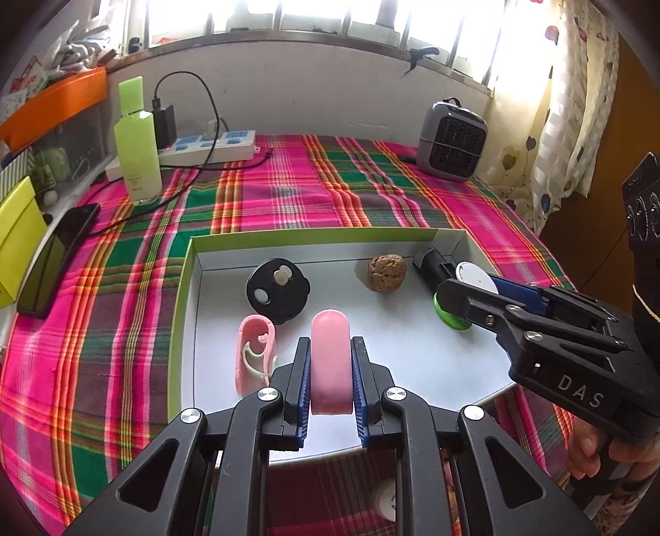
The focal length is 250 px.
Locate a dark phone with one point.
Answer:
(56, 260)

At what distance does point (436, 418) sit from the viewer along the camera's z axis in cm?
6.7

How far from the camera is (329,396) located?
0.096 metres

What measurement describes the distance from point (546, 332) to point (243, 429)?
11.7 centimetres

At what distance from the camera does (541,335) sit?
6.7cm

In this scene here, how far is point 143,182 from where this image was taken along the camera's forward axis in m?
0.215

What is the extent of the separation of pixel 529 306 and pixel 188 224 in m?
0.287

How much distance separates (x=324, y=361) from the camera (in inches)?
4.03

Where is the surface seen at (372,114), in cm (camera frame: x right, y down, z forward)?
(9.7, -37.9, 48.5)

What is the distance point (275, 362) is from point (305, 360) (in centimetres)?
5.6

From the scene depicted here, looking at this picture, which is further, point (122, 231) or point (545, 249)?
point (545, 249)

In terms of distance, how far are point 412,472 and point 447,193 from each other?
38.9cm

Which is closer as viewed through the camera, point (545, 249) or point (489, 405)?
point (489, 405)

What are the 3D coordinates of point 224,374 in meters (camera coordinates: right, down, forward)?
(-0.064, 0.057, 0.137)

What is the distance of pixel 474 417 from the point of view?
61 mm

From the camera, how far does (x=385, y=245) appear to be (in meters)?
0.209

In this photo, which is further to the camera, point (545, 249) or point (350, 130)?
point (350, 130)

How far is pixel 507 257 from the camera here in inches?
10.43
